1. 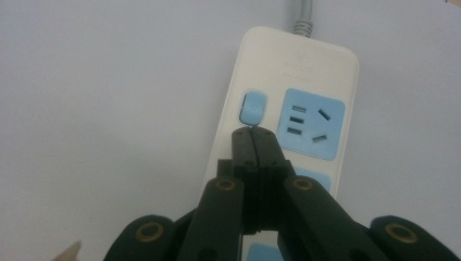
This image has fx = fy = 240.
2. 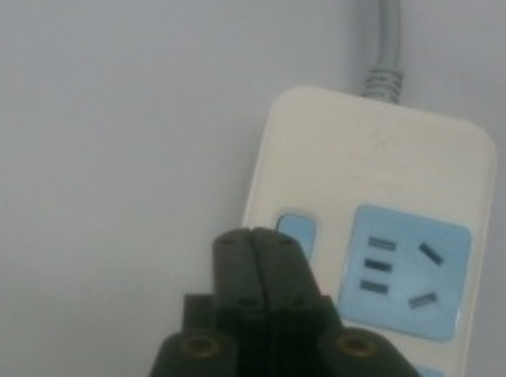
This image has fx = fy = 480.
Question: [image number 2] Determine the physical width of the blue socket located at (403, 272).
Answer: 0.03m.

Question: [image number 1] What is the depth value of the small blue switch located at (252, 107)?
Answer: 0.13m.

